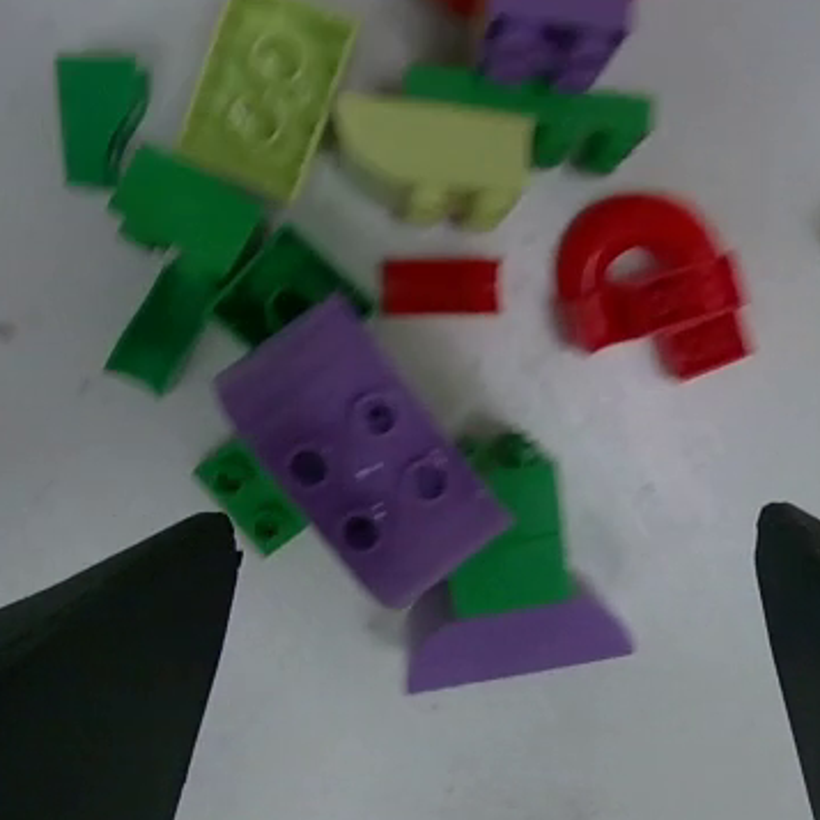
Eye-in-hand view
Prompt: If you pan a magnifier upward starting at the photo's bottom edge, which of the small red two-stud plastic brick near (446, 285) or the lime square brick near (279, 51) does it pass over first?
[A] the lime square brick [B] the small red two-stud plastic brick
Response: B

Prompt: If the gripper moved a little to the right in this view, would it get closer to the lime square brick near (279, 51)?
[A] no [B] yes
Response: A

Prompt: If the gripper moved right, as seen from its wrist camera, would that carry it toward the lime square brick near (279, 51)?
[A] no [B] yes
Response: A

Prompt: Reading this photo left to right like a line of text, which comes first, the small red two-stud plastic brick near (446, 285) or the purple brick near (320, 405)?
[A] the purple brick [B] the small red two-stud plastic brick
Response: A

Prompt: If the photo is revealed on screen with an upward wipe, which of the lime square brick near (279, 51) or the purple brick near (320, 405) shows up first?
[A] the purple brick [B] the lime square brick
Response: A

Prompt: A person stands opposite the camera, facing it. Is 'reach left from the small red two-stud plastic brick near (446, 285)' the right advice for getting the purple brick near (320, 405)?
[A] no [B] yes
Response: A

